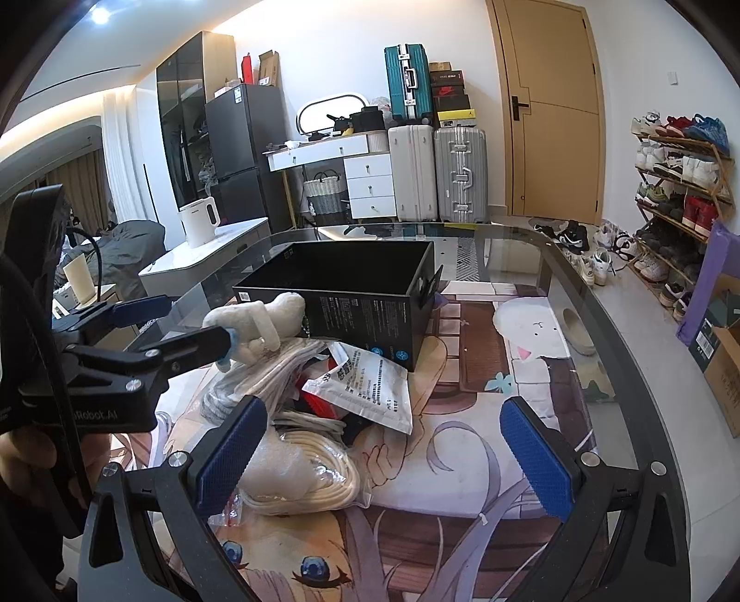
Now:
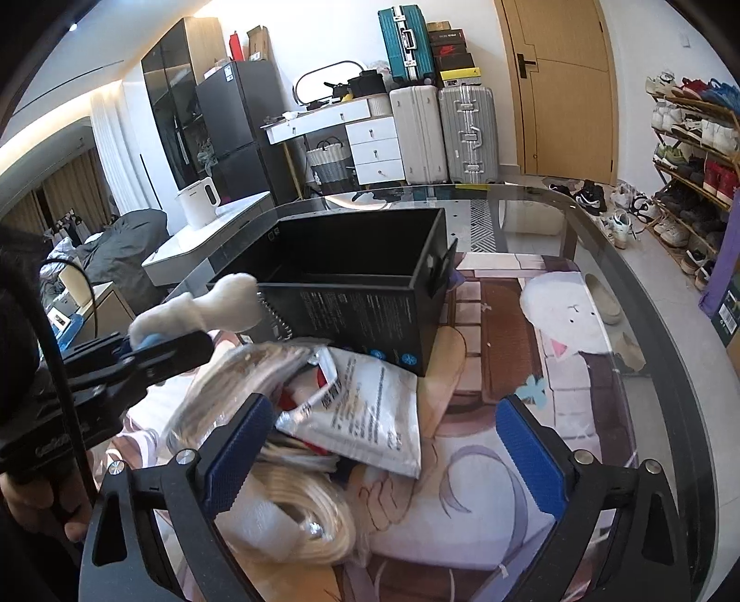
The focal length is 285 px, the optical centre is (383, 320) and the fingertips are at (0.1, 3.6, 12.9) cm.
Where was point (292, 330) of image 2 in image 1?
[309, 328]
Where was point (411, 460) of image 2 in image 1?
[405, 422]
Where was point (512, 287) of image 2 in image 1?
[487, 308]
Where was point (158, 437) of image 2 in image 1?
[170, 420]
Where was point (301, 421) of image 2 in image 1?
[322, 385]
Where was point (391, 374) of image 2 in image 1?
[388, 365]
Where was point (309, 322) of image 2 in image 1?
[323, 323]
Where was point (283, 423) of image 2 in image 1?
[307, 388]
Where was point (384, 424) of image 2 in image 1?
[384, 395]
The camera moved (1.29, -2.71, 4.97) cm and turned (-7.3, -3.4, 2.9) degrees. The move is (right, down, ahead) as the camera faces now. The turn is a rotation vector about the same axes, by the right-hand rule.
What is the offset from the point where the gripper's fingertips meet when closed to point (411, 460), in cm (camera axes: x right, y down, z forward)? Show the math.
Same point in image 1: (405, 422)
Lens distortion: too large to triangulate
Estimated depth ≈ 12.4 cm
Right of the camera ≈ 1.3 cm
Down from the camera ≈ 6.7 cm
Offset = (right, down, depth) − fingertips = (1.3, 6.7, 12.4) − (0.1, 3.6, 12.9) = (1.2, 3.1, -0.5) cm
Between the fingers? no
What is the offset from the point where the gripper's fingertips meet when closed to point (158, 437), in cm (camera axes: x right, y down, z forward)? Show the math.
Same point in image 1: (170, 420)
Lens distortion: too large to triangulate
Estimated depth ≈ 17.9 cm
Right of the camera ≈ -20.4 cm
Down from the camera ≈ 10.5 cm
Offset = (right, down, depth) − fingertips = (-20.4, 10.5, 17.9) − (0.1, 3.6, 12.9) = (-20.5, 6.9, 5.0) cm
Between the fingers? no
